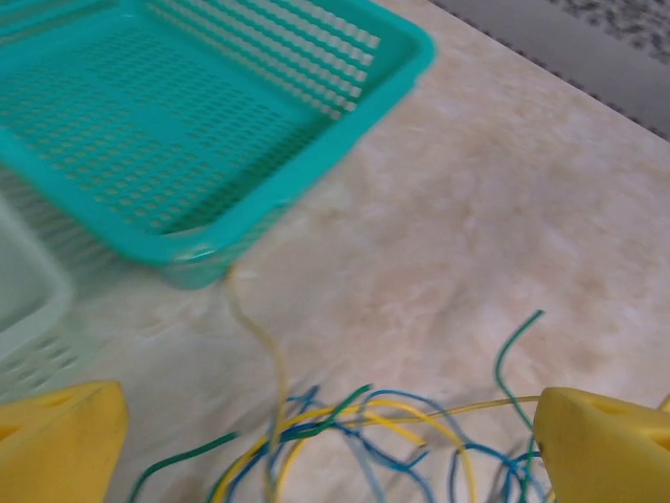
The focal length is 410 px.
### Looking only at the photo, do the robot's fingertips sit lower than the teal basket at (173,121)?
Yes.

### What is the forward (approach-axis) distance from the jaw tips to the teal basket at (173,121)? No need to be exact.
0.29 m.

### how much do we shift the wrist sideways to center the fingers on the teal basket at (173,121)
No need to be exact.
0.13 m to the left.

